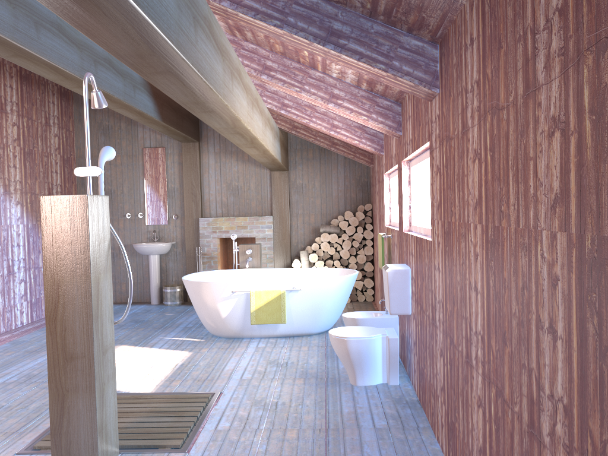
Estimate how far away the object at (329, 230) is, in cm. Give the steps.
Opposite edges: (319, 229), (341, 230)
Physical size ~ 31.7 cm
Size in the image = sqrt((341 - 319)**2 + (230 - 229)**2) = 22 px
Focal length ~ 530 px
Depth = focal length * physical size / size in the image = 530 * 31.7 / 22 = 763.7 cm
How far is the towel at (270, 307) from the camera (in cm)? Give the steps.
Opposite edges: (250, 307), (285, 307)
Physical size ~ 36.7 cm
Size in the image = 285 - 250 = 35 px
Depth = focal length * physical size / size in the image = 530 * 36.7 / 35 = 555.7 cm
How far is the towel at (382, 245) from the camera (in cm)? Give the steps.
Opposite edges: (382, 232), (380, 267)
Physical size ~ 36.3 cm
Size in the image = sqrt((382 - 380)**2 + (267 - 232)**2) = 35 px
Depth = focal length * physical size / size in the image = 530 * 36.3 / 35 = 549.7 cm
